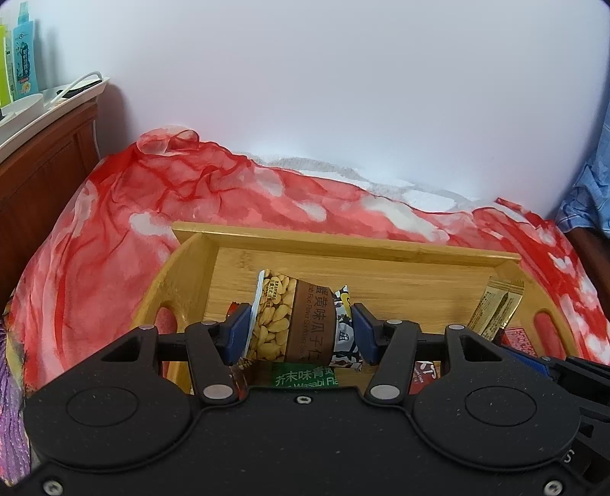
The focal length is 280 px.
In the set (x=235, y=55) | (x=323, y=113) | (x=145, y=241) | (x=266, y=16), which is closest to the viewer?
(x=145, y=241)

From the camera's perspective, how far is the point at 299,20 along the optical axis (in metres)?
0.313

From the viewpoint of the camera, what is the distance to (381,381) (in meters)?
0.065

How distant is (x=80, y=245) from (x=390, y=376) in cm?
31.7

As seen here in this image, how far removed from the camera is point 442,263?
0.269 m

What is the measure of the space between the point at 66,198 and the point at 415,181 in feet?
1.895

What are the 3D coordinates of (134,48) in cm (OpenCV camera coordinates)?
(-27.3, -31.1, 31.9)

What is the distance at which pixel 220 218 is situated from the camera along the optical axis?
285 millimetres

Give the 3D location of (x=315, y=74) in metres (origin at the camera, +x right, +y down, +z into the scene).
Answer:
(0.017, -0.248, 0.372)

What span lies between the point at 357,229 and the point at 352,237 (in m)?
0.054

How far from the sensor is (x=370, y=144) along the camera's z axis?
1.469 feet

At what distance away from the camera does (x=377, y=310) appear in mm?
219

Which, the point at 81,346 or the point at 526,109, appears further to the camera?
the point at 526,109

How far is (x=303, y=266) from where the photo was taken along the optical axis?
9.57 inches

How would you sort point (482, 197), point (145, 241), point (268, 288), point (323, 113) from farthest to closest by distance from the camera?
point (482, 197) → point (323, 113) → point (145, 241) → point (268, 288)

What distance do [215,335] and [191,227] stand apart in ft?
0.506

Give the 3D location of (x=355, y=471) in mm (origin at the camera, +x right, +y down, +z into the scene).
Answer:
(9, 41, 38)

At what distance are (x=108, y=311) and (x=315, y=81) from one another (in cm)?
39.6

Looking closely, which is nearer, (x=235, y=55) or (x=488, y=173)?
(x=235, y=55)

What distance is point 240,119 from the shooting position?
0.423 meters

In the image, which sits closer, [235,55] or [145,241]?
[145,241]

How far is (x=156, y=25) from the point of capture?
0.300 metres

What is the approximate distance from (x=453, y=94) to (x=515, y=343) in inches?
15.00
